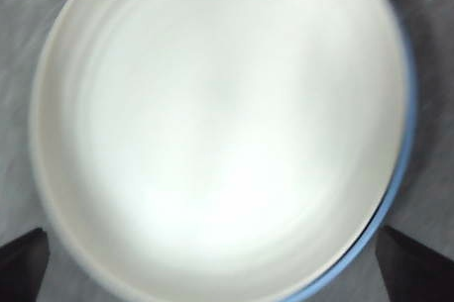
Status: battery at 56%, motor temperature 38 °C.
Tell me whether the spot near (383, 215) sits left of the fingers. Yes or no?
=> no
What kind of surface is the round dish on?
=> A grey surface
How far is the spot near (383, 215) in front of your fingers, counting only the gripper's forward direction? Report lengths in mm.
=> 66
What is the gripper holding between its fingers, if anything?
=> Nothing that can be seen
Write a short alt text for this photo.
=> A blurry overhead view of a round dish on a grey surface, with dark gripper fingertips at the lower corners.
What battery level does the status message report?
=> 56%
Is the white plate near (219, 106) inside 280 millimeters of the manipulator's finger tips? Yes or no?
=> yes
